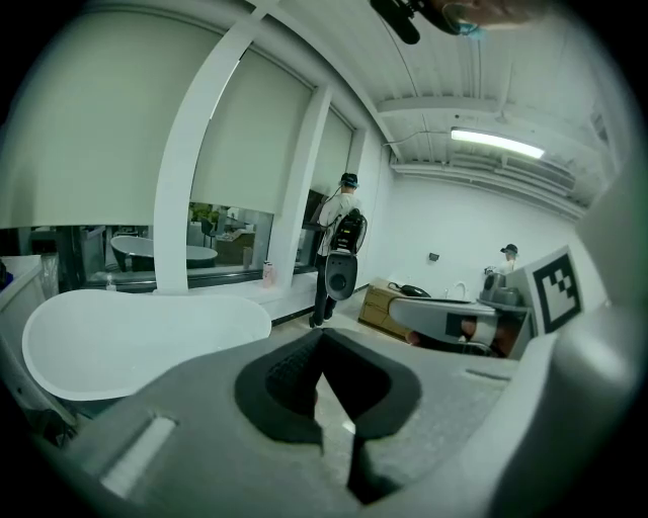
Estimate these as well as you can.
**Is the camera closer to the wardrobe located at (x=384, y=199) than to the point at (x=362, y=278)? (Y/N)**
This photo doesn't show any wardrobe.

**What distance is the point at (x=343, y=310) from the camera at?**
That's 214 cm.

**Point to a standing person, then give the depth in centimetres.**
(x=342, y=243), 146 cm

